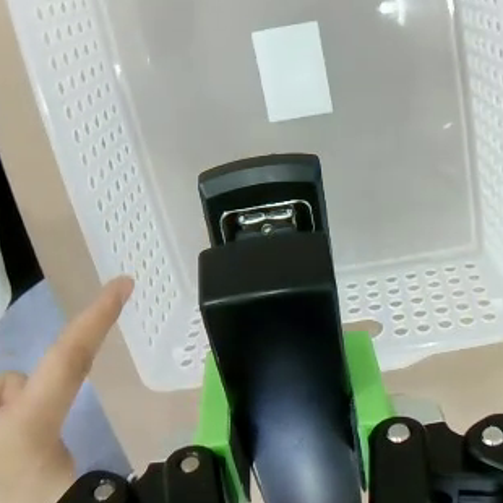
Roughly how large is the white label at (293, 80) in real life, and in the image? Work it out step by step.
Physical span ~ 4.8 cm
Edge pixels: (284, 27), (300, 116)
Apparent span = sqrt((300 - 284)**2 + (116 - 27)**2) = 90 px
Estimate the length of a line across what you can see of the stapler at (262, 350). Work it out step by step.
Physical span ~ 2.6 cm
Edge pixels: (214, 357), (343, 339)
Apparent span = sqrt((343 - 214)**2 + (357 - 339)**2) = 130 px
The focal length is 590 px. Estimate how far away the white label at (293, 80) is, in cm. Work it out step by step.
Depth = focal length * physical span / apparent span = 590 * 4.8 / 90 = 31.5 cm
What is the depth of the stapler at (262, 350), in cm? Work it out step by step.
Depth = focal length * physical span / apparent span = 590 * 2.6 / 130 = 11.8 cm
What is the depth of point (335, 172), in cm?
32.0
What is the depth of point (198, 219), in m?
0.331
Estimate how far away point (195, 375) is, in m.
0.290
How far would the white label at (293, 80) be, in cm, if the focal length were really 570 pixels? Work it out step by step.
Depth = focal length * physical span / apparent span = 570 * 4.8 / 90 = 30.4 cm
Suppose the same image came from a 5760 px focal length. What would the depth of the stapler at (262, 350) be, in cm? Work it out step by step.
Depth = focal length * physical span / apparent span = 5760 * 2.6 / 130 = 115.2 cm
